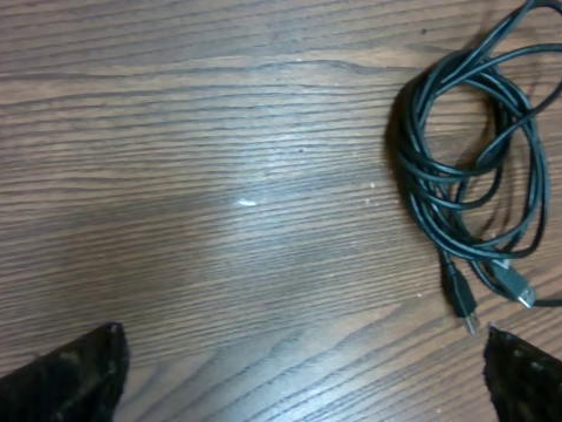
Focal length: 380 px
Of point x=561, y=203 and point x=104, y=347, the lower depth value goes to point x=104, y=347.
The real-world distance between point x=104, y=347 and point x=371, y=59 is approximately 21.4 cm.
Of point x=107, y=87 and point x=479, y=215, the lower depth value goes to point x=107, y=87.
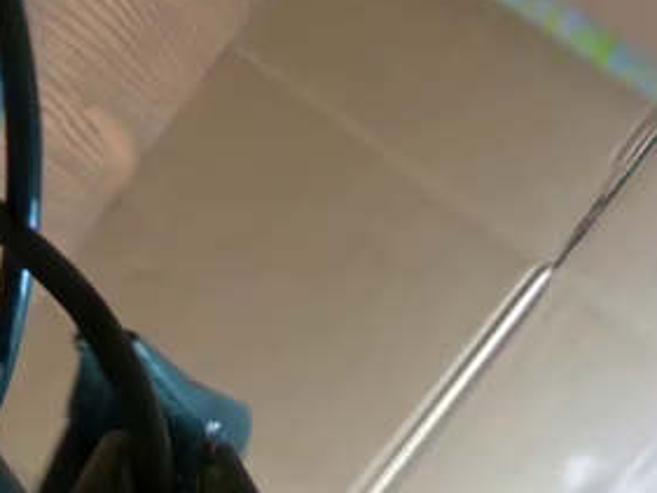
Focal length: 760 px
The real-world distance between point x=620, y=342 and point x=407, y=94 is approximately 35.1 cm.
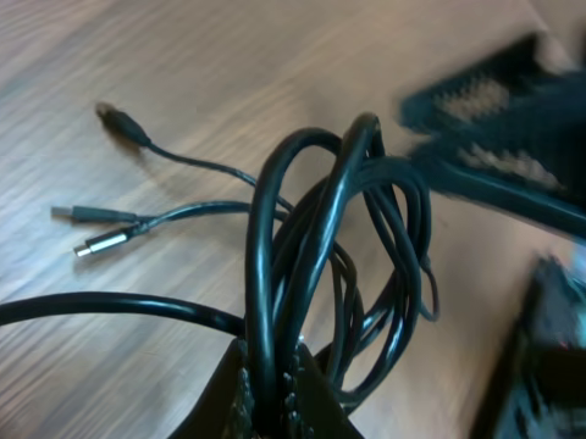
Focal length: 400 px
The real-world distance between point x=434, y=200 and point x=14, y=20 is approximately 39.5 cm.
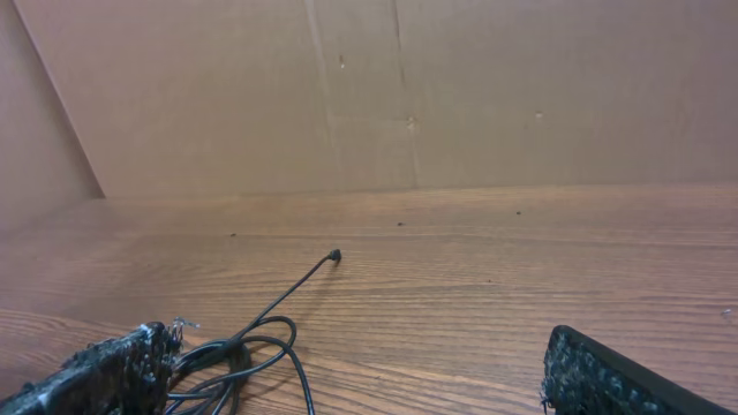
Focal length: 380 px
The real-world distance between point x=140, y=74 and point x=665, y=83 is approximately 89.2 cm.
